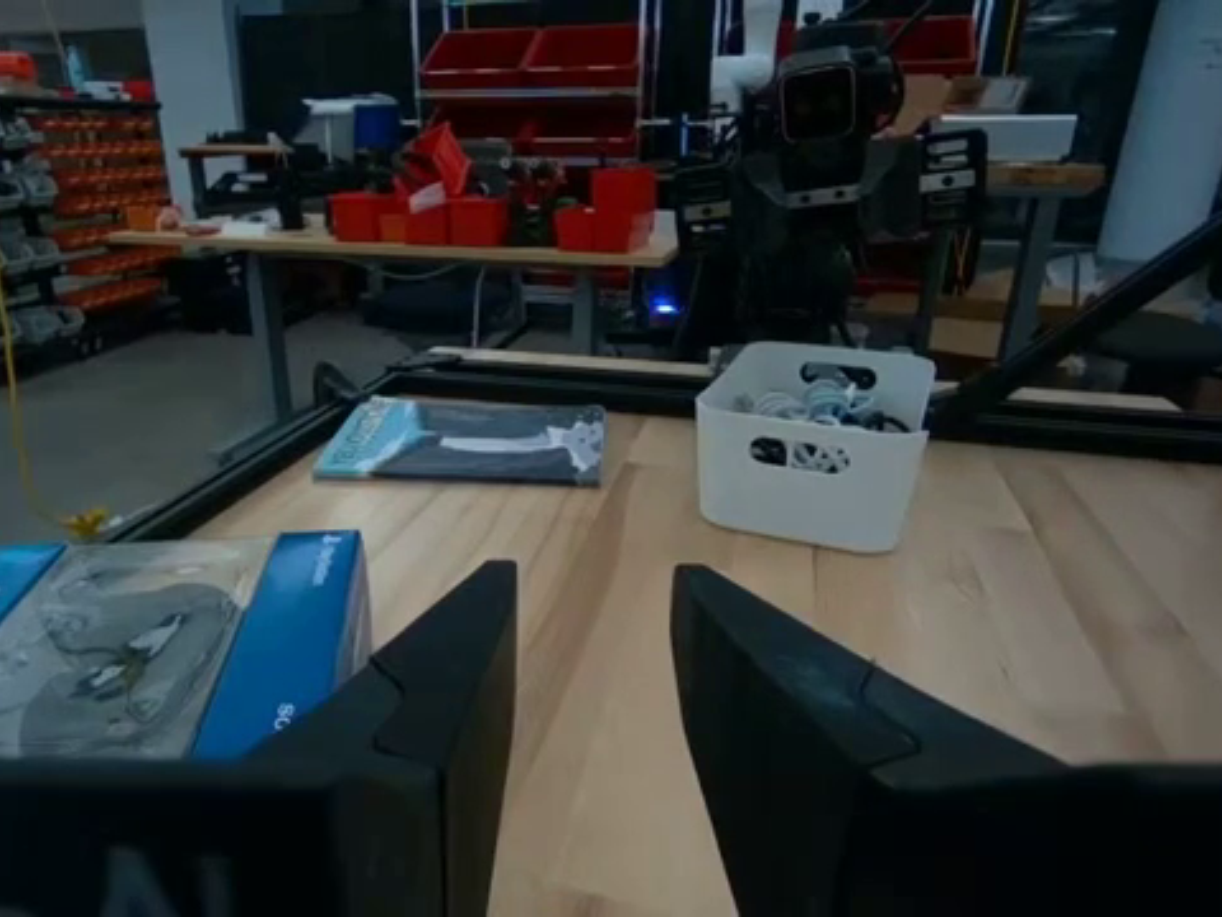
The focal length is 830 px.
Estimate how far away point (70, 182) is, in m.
4.088
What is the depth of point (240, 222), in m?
2.745
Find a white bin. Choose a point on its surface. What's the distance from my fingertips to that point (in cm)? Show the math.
Where the fingertips would meet: pixel (609, 609), depth ≈ 11.0 cm
White bin: pixel (836, 508), depth ≈ 49.2 cm
Forward = object depth − fingertip depth = 49.2 − 11.0 = 38.2 cm
Right of the fingertips ≈ 17.1 cm
Down from the fingertips ≈ 0.6 cm
Distance = √(forward² + right² + down²) = √(38.2² + 17.1² + 0.6²) = 41.9 cm
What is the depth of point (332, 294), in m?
4.322
